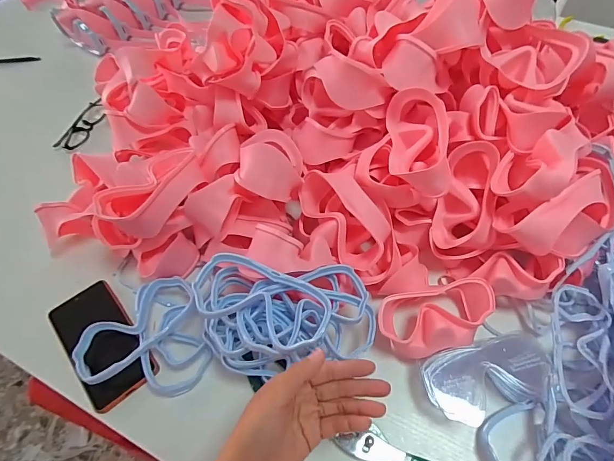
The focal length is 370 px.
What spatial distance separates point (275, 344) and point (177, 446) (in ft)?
1.113

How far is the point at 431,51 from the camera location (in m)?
0.444

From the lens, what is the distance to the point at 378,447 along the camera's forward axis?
0.402 m

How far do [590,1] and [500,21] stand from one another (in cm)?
154.9

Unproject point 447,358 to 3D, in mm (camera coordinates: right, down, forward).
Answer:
(162, 146, 407)

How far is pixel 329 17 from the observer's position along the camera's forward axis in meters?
0.547

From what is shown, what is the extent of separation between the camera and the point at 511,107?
1.505 feet

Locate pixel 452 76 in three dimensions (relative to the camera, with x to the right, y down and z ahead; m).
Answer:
(0.219, -0.231, 0.535)

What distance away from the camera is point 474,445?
405 millimetres

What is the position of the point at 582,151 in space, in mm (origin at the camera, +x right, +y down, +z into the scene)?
(368, -105, 460)

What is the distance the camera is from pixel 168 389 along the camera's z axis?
0.449m

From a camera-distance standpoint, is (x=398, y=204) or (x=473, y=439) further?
(x=398, y=204)

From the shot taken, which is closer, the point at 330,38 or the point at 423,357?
the point at 423,357

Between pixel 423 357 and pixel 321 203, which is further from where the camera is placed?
pixel 321 203

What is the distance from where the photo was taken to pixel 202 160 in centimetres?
53.3

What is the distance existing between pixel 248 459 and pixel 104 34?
91.5 centimetres

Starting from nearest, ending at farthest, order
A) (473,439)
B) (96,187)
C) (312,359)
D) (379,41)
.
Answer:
(312,359) → (473,439) → (379,41) → (96,187)

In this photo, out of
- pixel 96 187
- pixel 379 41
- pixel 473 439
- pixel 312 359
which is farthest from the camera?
pixel 96 187

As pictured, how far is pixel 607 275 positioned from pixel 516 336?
13.6cm

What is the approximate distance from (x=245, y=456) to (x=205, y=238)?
300mm

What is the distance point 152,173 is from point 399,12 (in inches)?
15.55

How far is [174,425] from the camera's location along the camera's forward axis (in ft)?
1.901

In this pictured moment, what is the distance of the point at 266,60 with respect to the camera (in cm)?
53.1
